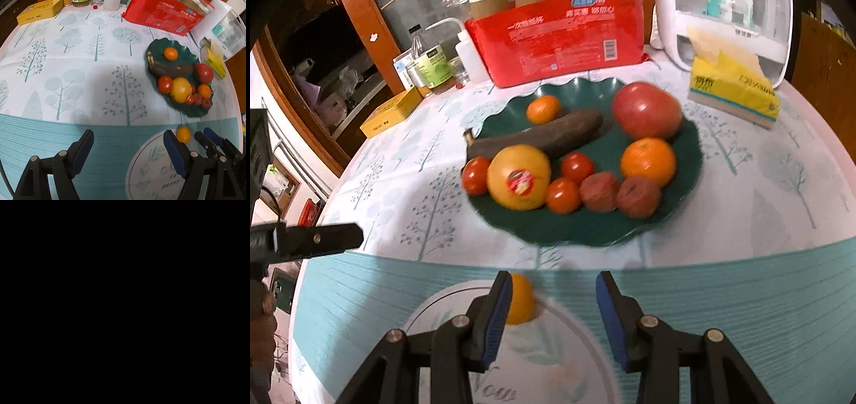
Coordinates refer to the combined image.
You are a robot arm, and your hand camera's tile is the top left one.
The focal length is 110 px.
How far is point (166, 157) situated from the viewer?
0.191 m

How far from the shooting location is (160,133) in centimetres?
20.5

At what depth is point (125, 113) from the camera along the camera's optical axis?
20.2 cm

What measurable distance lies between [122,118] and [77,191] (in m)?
0.166

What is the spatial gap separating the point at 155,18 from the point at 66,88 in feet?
1.118

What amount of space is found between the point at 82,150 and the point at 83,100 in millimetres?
122

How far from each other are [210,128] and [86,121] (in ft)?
1.113

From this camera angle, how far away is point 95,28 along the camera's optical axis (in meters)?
0.260

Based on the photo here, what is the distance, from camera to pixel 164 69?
0.701 feet

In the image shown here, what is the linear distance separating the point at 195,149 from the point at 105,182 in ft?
0.737

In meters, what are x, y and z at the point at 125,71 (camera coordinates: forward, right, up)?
(0.232, 0.004, 0.061)

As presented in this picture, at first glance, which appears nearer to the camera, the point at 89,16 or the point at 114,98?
the point at 114,98

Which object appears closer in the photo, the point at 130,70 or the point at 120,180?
the point at 120,180

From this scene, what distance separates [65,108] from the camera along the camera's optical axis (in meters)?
0.178

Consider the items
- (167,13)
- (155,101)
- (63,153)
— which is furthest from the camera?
(167,13)

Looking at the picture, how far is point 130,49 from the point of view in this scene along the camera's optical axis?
258 millimetres

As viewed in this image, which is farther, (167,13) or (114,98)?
(167,13)

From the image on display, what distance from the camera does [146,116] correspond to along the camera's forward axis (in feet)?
0.691

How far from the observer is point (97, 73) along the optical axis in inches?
8.44

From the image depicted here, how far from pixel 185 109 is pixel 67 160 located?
24.4cm

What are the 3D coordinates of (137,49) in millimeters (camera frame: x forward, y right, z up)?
(265, 38, 130)

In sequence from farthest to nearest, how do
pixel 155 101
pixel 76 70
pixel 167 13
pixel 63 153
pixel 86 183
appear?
pixel 167 13, pixel 155 101, pixel 76 70, pixel 86 183, pixel 63 153

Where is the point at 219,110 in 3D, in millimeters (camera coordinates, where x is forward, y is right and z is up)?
(287, 348, -35)
